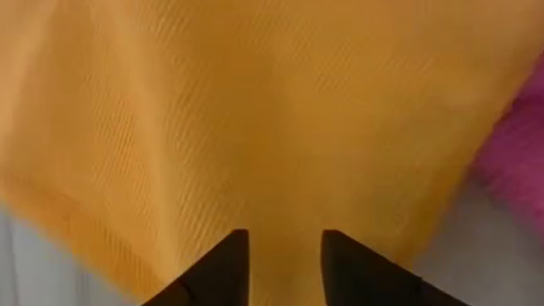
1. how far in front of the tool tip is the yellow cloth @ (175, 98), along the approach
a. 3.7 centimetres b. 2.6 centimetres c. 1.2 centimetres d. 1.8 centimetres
a
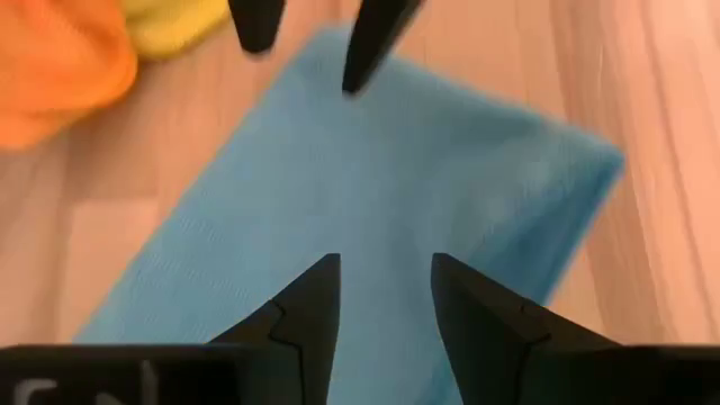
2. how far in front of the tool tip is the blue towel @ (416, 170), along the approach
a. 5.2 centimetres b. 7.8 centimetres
b
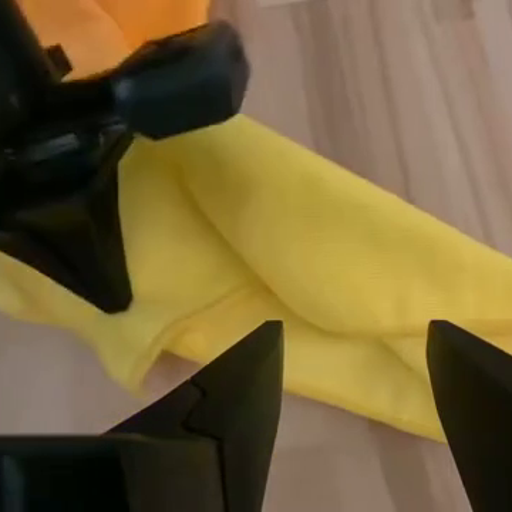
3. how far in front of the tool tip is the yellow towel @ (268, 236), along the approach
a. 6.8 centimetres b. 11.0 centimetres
b
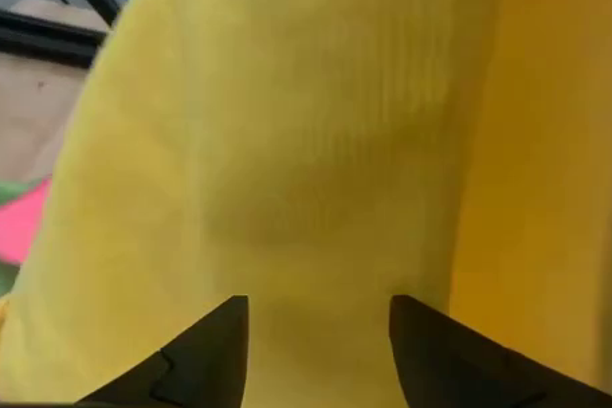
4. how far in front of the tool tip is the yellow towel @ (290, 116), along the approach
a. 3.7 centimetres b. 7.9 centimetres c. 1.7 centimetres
c
